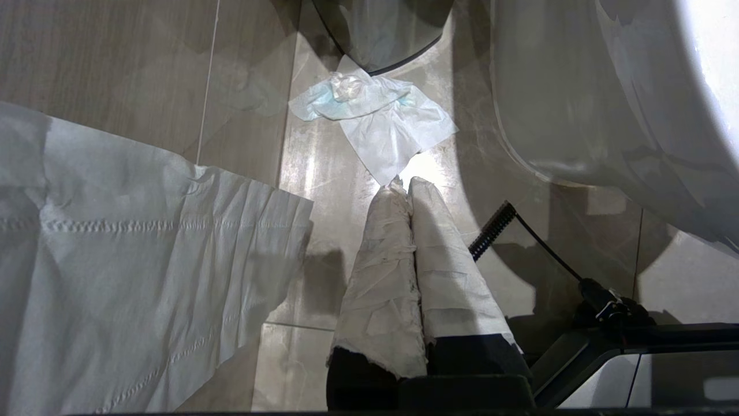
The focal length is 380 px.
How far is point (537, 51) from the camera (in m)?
0.494
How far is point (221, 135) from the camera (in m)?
0.401
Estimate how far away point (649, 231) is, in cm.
61.4
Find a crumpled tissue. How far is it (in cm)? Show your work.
Position in the image: (376, 115)
Opposite edges: (327, 78), (419, 152)
Size in pixels = sqrt((419 - 327)^2 + (152 - 78)^2) = 118 px
Real size: about 19.7 cm
Depth = focal length * real size / size in pixels = 380 * 19.7 / 118 = 63.4 cm
